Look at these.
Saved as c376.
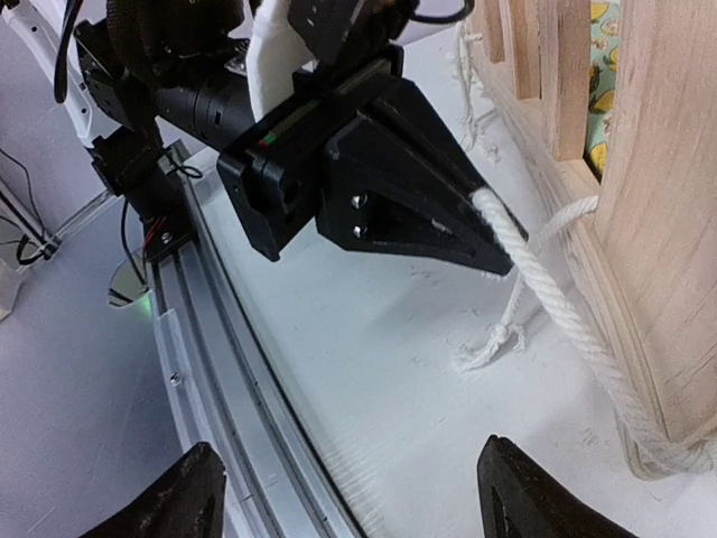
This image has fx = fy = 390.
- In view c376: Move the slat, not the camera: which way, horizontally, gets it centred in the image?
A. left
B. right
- A.
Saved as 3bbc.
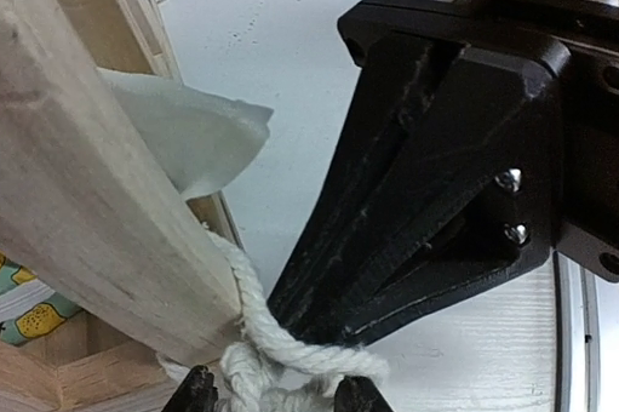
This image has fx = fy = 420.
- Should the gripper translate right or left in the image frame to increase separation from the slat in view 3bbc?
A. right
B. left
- A.
